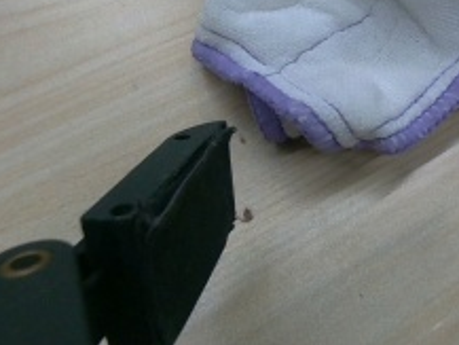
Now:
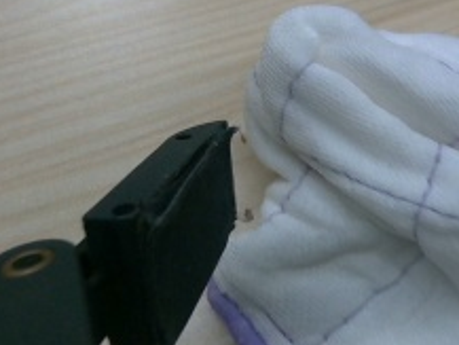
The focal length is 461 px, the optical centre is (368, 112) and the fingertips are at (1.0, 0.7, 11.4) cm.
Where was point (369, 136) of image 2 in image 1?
out of view
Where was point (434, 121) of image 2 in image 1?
out of view
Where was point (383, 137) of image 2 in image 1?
out of view
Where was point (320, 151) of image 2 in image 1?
out of view
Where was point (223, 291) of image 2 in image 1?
[202, 39]
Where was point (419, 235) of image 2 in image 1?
out of view
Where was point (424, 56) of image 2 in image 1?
out of view
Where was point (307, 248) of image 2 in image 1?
out of view
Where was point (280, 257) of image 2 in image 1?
out of view
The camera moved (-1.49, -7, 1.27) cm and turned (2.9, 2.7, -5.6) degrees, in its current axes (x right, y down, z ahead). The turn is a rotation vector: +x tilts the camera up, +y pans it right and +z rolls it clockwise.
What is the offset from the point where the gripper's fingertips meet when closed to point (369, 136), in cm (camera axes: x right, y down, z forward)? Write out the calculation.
In image 1: out of view, so can't triangulate
Estimated depth ≈ 12.3 cm
Right of the camera = (x − centre x) × depth ÷ focal length = (369 − 368) × 12.3 ÷ 461 = 0.0 cm
Down from the camera = (y − centre y) × depth ÷ focal length = (136 − 112) × 12.3 ÷ 461 = 0.6 cm
Offset = (right, down, depth) − fingertips = (0.0, 0.6, 12.3) − (1.0, 0.7, 11.4) = (-1.0, -0.1, 0.9) cm
Between the fingers? maybe
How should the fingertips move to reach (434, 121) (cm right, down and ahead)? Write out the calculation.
In image 1: out of view, so can't triangulate
Estimated depth ≈ 12.5 cm
Right of the camera = (x − centre x) × depth ÷ focal length = (434 − 368) × 12.5 ÷ 461 = 1.8 cm
Down from the camera = (y − centre y) × depth ÷ focal length = (121 − 112) × 12.5 ÷ 461 = 0.2 cm
Offset = (right, down, depth) − fingertips = (1.8, 0.2, 12.5) − (1.0, 0.7, 11.4) = (0.8, -0.5, 1.1) cm
Between the fingers? maybe
